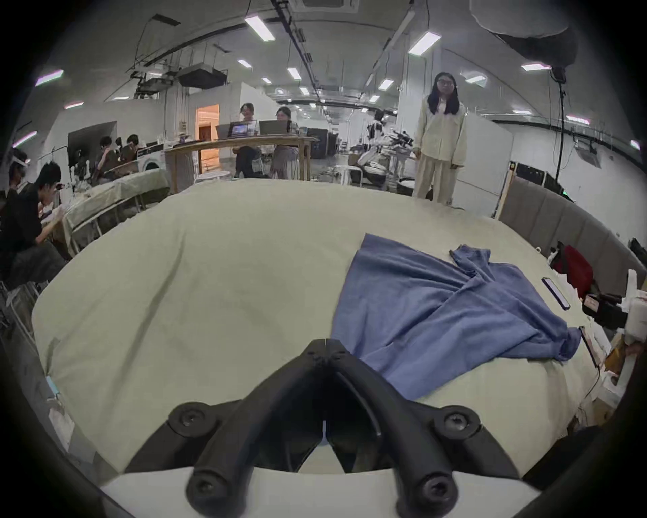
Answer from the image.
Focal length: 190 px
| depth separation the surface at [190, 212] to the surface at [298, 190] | 281 millimetres |
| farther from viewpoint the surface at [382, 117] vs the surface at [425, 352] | the surface at [382, 117] |
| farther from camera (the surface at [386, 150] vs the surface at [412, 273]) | the surface at [386, 150] |
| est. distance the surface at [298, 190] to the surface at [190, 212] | 472 millimetres |
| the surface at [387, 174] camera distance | 3507 millimetres |
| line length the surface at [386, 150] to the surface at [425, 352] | 3876 millimetres |
